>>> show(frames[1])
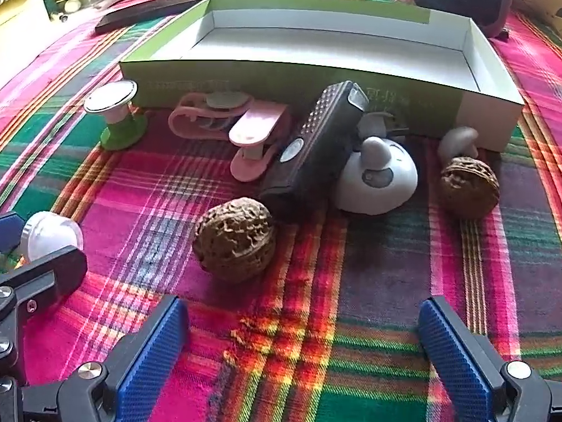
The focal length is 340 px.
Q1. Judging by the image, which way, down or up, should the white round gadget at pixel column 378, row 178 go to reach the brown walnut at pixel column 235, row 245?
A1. down

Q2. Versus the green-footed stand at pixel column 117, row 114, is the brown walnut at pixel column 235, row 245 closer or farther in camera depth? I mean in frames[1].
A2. closer

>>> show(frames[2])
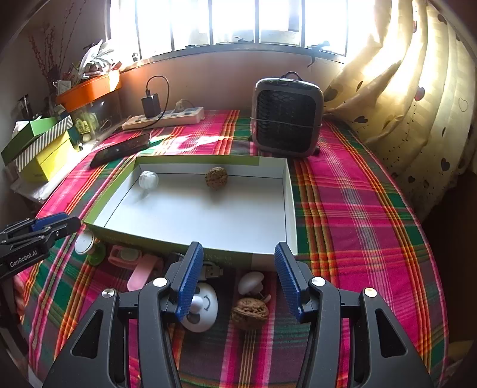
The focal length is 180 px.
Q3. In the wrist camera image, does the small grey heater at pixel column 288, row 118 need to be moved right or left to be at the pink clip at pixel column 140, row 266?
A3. left

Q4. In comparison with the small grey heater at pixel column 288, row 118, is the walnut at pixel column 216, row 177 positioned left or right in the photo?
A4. left

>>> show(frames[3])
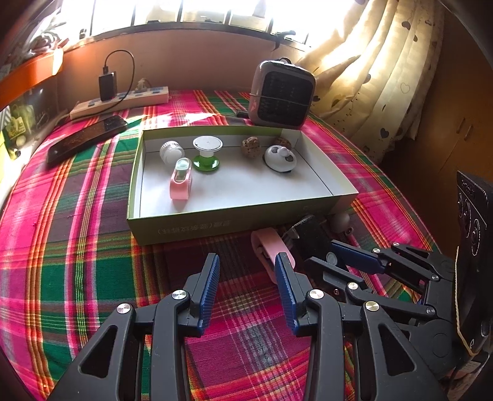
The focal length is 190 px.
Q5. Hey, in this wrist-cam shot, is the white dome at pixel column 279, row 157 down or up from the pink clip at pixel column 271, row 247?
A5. up

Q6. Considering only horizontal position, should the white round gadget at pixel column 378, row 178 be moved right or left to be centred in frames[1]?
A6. left

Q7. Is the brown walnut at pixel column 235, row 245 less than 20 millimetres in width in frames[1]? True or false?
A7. False

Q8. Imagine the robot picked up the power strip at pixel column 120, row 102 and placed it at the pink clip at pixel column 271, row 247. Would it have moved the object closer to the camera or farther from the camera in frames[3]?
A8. closer

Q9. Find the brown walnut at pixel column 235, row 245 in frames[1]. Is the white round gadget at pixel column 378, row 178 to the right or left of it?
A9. right

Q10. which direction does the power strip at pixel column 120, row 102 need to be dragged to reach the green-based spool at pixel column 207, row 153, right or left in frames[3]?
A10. right

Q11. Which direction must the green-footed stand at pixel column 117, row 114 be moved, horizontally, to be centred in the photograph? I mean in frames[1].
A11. right

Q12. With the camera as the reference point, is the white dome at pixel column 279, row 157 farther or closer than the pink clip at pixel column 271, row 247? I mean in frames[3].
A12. farther

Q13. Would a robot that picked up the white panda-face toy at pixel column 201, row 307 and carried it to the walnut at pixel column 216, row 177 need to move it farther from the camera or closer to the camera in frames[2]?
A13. farther

